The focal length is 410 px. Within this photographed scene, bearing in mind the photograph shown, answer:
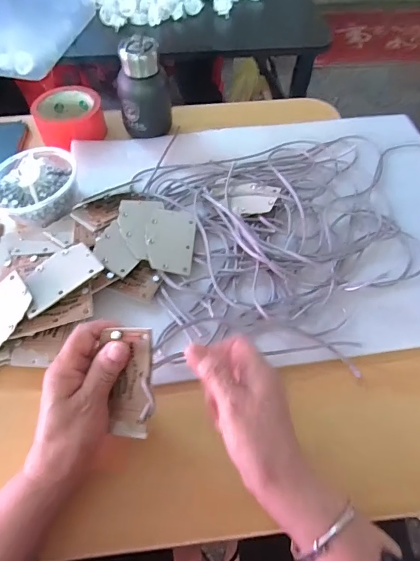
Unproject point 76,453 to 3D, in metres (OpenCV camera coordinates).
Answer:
(-0.100, 0.130, 0.307)

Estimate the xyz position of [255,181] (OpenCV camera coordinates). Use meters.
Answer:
(0.058, -0.128, 0.523)

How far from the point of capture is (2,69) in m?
0.652

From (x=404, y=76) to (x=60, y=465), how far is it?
219.3 centimetres

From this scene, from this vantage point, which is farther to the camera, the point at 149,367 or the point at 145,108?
the point at 145,108

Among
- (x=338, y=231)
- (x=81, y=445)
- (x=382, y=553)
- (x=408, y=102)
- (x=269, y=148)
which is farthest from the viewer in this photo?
(x=408, y=102)

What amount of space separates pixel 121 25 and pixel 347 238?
58.2 cm

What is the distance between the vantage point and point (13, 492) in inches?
11.67

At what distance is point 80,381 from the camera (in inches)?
12.53

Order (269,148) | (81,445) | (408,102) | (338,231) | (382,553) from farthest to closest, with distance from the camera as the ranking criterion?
(408,102)
(269,148)
(338,231)
(81,445)
(382,553)

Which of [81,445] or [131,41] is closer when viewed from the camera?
[81,445]

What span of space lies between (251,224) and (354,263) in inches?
5.06

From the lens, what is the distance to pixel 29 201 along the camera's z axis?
1.569ft

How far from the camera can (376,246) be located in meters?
0.474

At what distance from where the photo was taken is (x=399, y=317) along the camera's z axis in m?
0.427

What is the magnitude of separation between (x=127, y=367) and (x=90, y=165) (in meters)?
0.338

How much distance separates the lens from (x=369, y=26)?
2.157m

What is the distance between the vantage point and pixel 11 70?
0.648 meters

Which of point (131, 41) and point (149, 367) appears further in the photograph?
point (131, 41)

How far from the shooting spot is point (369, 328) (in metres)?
0.415

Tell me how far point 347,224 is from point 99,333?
0.324 meters

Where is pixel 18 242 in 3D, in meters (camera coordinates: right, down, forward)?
(-0.221, -0.044, 0.472)

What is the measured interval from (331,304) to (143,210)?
0.781 ft
